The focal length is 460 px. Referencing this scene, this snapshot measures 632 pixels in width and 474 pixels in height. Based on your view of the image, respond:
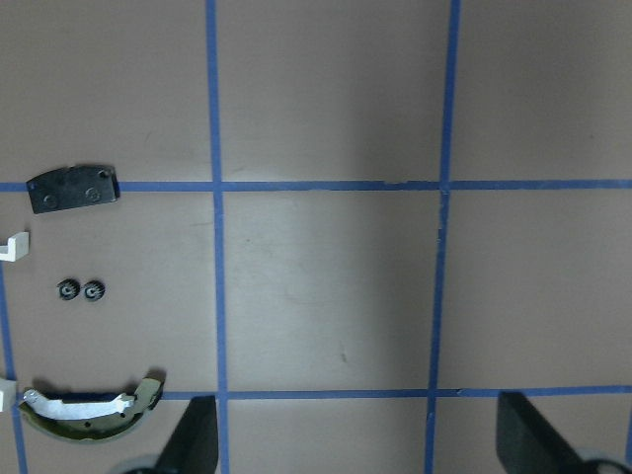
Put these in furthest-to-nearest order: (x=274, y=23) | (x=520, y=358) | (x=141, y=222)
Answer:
(x=520, y=358)
(x=141, y=222)
(x=274, y=23)

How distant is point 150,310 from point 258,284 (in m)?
0.123

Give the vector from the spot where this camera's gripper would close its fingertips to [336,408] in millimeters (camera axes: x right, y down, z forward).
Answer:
(8, 139, 372)

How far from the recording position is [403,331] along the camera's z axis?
51.4 centimetres

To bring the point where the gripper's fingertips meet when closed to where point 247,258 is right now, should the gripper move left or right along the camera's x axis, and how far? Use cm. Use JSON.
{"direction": "left", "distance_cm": 9.0}

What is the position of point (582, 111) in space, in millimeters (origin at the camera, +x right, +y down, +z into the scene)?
(271, -131, 469)

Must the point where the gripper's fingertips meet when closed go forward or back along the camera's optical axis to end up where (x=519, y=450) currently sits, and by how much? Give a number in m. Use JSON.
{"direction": "back", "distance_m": 0.031}

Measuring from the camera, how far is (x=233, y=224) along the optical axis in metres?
0.489

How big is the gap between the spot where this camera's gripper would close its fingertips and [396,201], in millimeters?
347

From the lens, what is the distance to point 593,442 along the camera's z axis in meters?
0.543

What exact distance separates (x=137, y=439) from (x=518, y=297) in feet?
1.531

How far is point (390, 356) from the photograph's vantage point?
52.0 centimetres

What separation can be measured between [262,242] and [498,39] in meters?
0.315

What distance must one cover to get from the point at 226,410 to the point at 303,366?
10.4cm

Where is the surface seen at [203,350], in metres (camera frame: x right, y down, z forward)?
(-0.129, 0.125, 0.516)

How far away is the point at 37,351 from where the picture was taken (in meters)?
0.514

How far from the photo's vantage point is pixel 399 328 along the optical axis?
0.514 m

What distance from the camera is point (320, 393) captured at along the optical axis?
528mm

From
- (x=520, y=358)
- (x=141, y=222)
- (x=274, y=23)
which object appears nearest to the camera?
(x=274, y=23)

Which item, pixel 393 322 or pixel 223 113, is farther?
pixel 393 322

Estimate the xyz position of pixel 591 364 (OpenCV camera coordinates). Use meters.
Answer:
(0.313, 0.145, 0.524)

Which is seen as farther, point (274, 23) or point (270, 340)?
point (270, 340)

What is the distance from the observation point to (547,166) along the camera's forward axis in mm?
480

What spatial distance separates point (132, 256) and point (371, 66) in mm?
320

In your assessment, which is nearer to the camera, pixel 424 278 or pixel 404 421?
pixel 424 278

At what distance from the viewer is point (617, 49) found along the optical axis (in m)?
0.458

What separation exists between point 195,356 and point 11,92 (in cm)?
33.4
